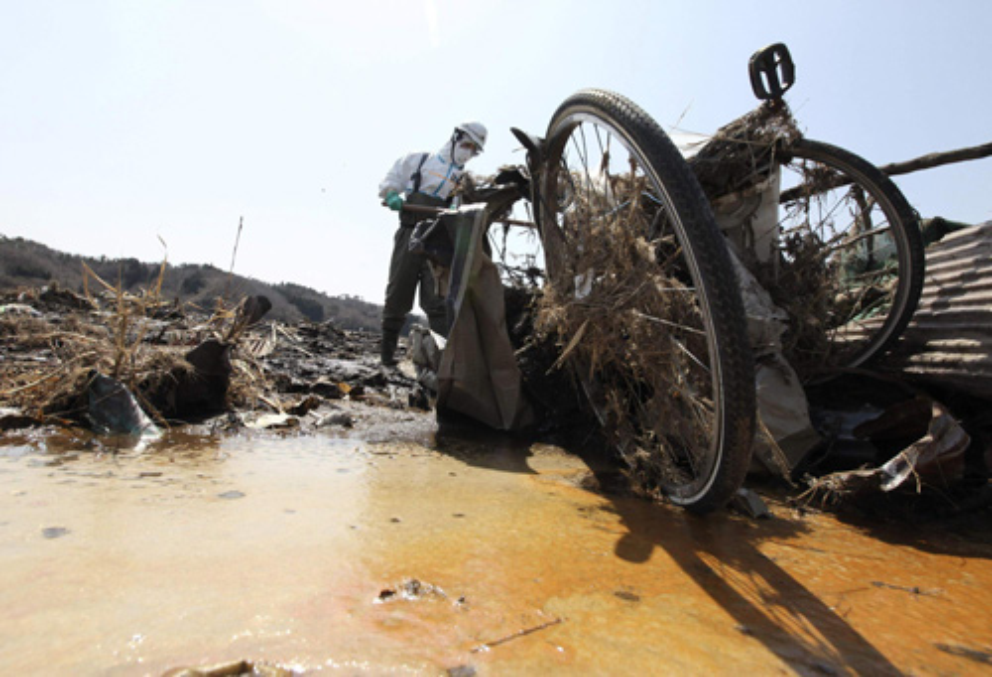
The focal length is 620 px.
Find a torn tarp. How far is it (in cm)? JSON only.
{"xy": [479, 334], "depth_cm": 251.6}
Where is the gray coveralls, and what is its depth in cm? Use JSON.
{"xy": [409, 280], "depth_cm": 393.1}
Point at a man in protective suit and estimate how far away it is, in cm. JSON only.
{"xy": [431, 193], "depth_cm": 405.7}
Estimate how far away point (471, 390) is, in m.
2.480
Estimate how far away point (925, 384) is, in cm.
205.0
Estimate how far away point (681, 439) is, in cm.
177.6
